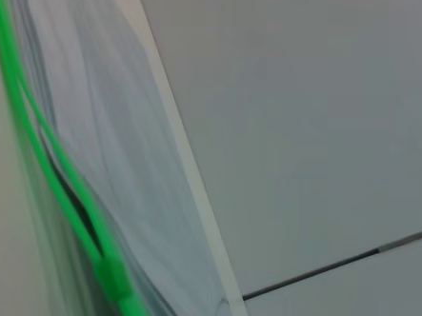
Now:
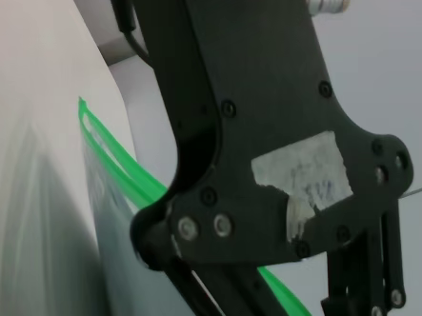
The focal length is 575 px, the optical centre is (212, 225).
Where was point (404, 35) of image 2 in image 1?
out of view
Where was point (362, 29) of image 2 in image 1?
out of view
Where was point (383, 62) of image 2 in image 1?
out of view
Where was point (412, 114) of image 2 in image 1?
out of view
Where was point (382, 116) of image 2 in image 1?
out of view
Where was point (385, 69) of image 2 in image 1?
out of view
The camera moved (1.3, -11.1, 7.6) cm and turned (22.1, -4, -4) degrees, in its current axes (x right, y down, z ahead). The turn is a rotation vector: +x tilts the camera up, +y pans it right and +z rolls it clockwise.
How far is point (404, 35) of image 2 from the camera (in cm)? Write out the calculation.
Same point in image 1: out of view, so can't triangulate
Estimated depth ≈ 67.3 cm
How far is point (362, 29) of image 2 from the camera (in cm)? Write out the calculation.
Same point in image 1: out of view, so can't triangulate
Estimated depth ≈ 69.3 cm
